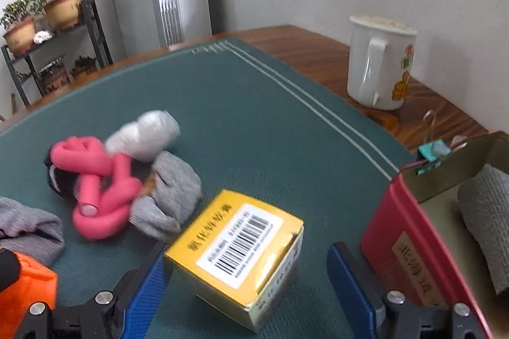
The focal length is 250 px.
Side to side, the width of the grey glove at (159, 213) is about 1.2 in.
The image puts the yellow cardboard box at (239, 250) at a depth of 3.8 in.
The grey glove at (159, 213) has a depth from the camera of 5.4 in.
